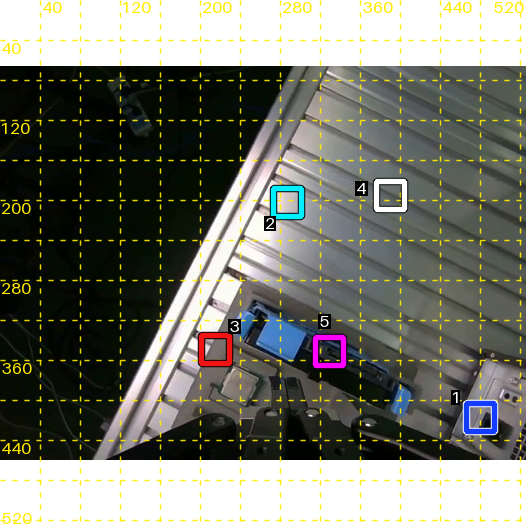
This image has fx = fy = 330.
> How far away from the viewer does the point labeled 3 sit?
353 mm
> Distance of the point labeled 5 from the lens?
210 mm
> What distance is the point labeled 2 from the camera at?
370 mm
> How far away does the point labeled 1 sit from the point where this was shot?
339 mm
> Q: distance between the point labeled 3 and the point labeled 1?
290 mm
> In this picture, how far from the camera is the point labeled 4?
372 mm
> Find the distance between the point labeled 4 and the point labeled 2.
119 mm
